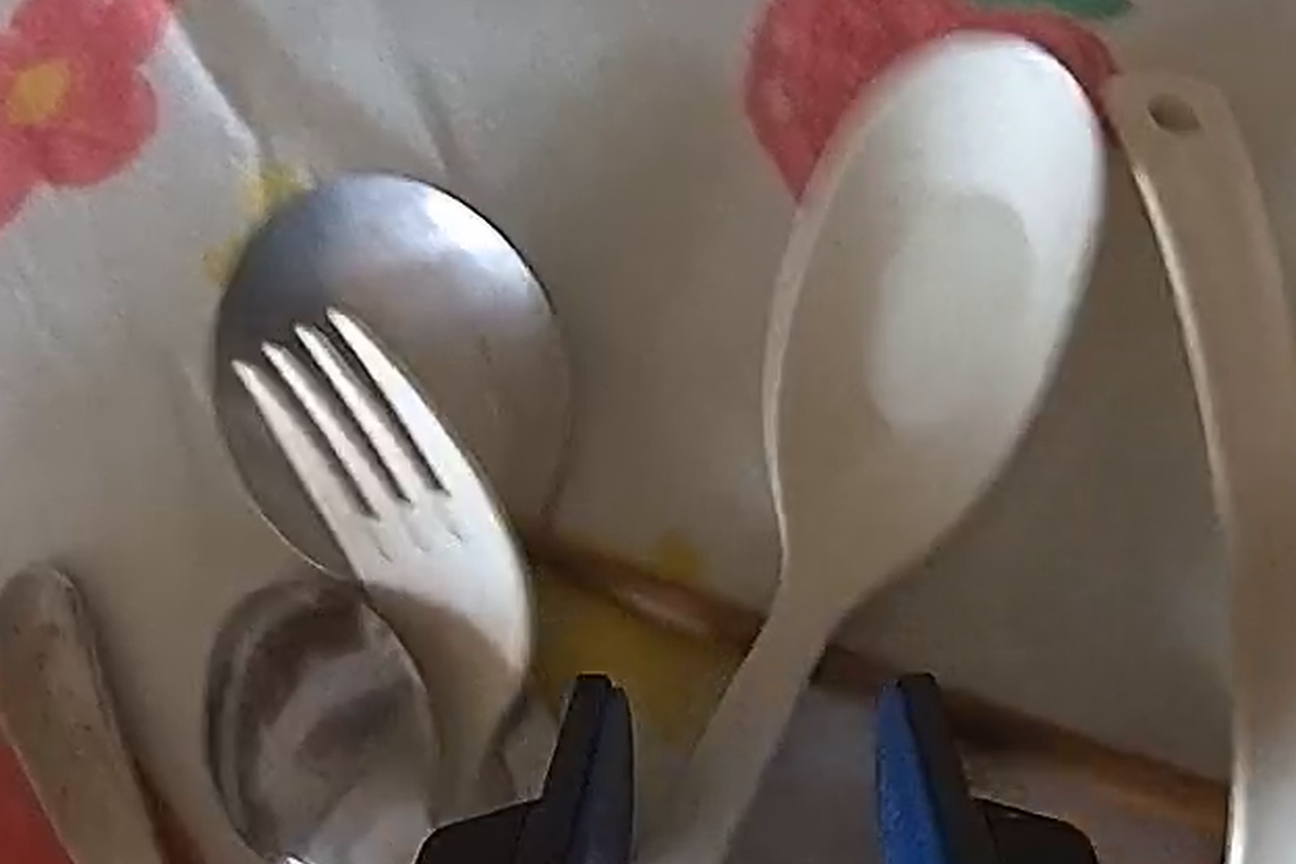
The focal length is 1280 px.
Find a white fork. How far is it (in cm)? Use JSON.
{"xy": [397, 490], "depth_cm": 13.2}
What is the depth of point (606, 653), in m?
0.139
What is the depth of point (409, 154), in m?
0.168
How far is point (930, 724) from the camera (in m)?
0.111
